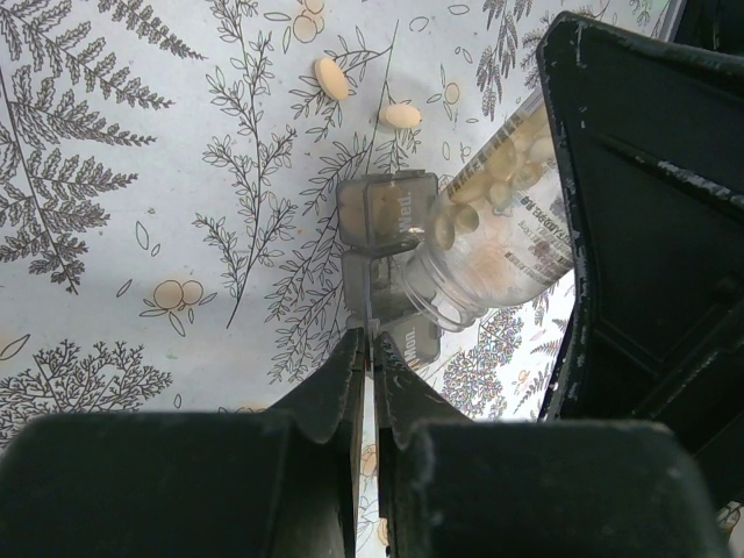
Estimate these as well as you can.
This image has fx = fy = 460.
(1) does the tool need to go right to center on the bottle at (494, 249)
(Y/N)
Solution: Y
(2) Along the gripper's pointing direction, would the bottle lie beyond a 0.01 m advance? (Y/N)
Solution: Y
